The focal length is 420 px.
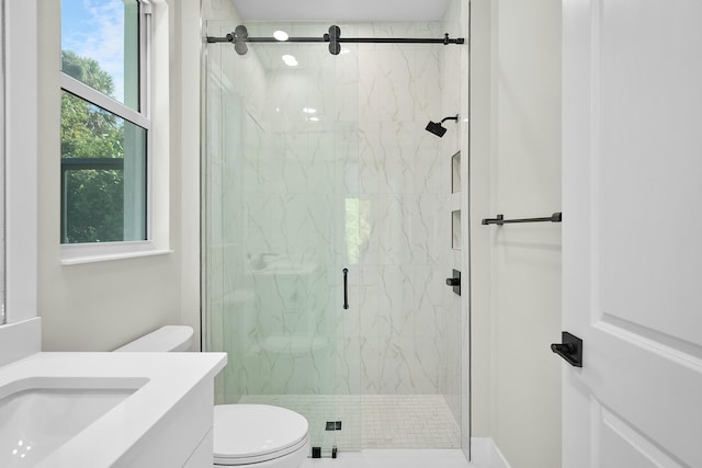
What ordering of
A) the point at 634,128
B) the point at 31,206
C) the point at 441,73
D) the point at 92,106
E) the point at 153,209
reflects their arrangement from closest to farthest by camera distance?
the point at 634,128 < the point at 31,206 < the point at 92,106 < the point at 153,209 < the point at 441,73

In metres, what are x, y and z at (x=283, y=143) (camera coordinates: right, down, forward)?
(-0.33, -0.45, 2.07)

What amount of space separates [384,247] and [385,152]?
66 centimetres

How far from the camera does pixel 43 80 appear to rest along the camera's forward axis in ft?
3.91

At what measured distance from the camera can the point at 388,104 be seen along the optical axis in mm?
2936

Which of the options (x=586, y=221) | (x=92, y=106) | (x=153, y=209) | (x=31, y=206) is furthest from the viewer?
(x=153, y=209)

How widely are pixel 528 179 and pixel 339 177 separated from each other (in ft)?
2.92

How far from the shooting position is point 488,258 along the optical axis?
2.08 m

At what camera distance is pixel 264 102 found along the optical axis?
2066 mm

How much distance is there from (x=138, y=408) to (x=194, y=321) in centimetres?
147

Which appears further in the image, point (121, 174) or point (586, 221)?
point (121, 174)

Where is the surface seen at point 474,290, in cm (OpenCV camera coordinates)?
(62, 29, 210)

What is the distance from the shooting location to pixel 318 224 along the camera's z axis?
2.08m

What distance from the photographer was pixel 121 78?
1.69 m

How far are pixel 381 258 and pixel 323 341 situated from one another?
3.22 ft

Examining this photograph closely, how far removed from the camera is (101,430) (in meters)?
0.64

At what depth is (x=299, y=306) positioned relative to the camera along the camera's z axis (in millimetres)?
2088

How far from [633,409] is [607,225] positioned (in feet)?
1.11

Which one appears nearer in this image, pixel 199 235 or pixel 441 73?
pixel 199 235

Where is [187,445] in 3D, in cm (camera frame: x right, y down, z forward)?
(-33, 42, 83)

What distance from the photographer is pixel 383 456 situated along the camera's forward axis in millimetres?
2127

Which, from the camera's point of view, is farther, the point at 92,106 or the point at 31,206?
the point at 92,106

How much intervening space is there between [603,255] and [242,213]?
165 centimetres
